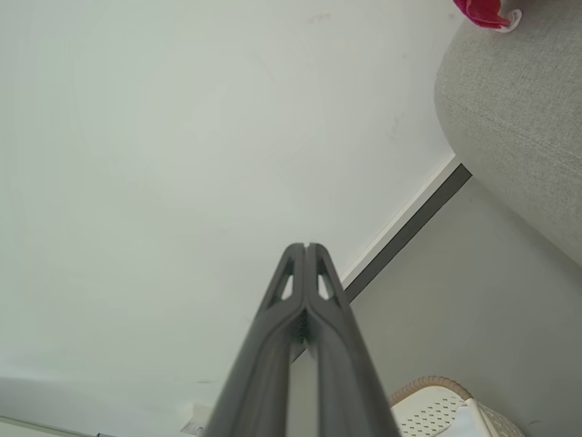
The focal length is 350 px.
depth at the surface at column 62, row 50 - 0.549 m
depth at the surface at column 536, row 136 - 0.229 m
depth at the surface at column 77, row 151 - 0.626 m
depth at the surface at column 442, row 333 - 0.604 m
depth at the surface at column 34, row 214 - 0.678 m
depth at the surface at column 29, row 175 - 0.642 m
